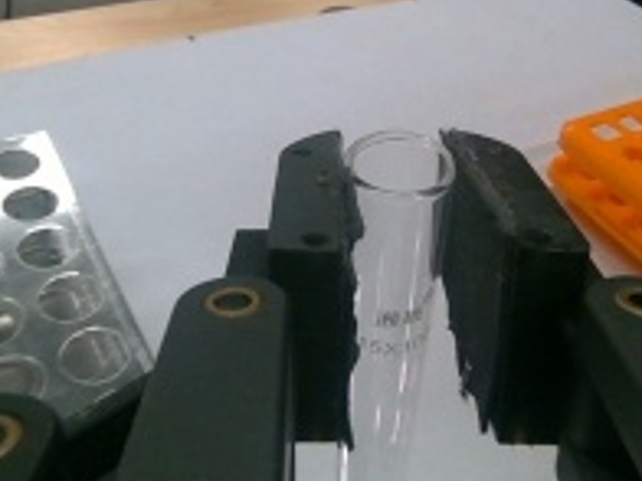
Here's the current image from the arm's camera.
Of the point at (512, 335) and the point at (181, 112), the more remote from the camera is the point at (181, 112).
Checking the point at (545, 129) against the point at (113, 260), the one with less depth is the point at (113, 260).
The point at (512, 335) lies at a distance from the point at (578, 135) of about 31.1 centimetres.
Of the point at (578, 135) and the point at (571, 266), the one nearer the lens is the point at (571, 266).
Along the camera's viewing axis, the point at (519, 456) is 28.3 centimetres out.
